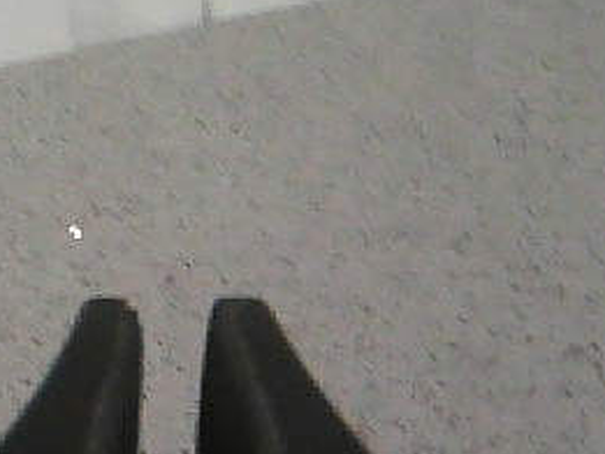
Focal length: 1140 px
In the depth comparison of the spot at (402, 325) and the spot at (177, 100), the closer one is the spot at (402, 325).
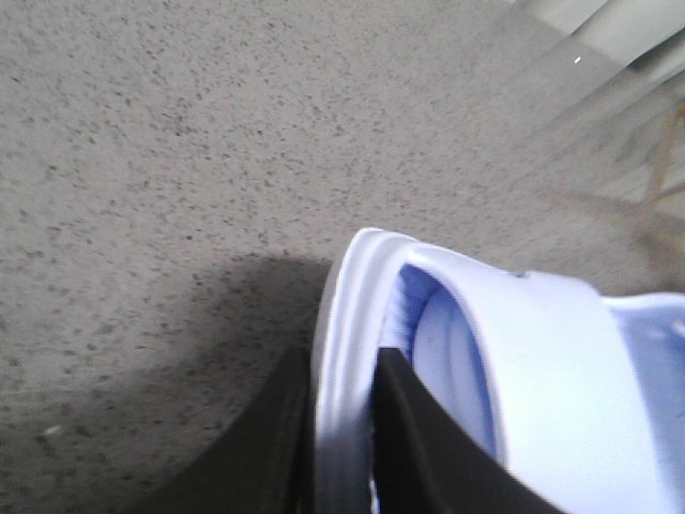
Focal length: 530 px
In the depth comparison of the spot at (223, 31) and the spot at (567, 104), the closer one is the spot at (223, 31).
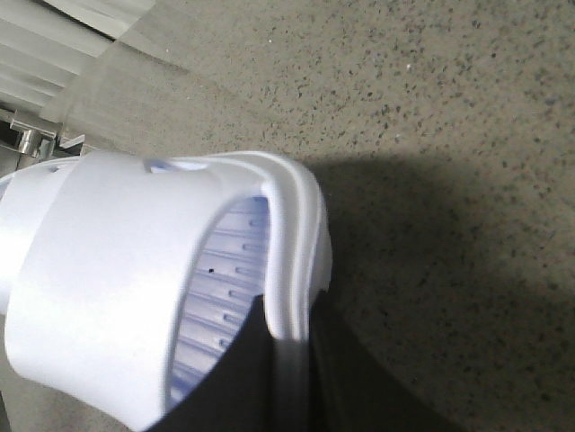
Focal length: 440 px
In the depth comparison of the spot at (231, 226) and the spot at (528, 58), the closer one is the spot at (231, 226).
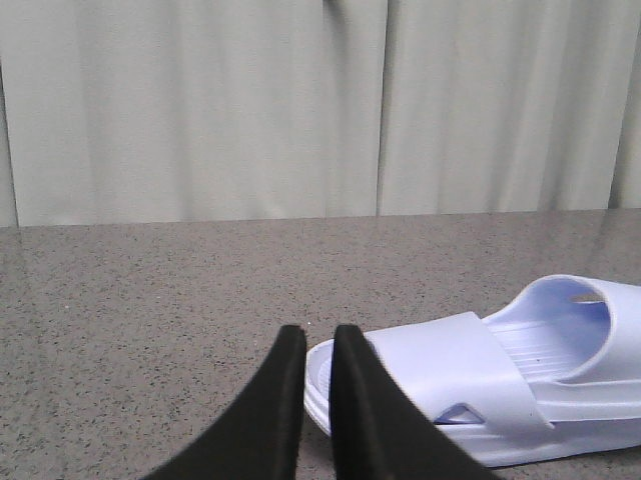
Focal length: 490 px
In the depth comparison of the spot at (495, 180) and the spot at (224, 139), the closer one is the spot at (224, 139).
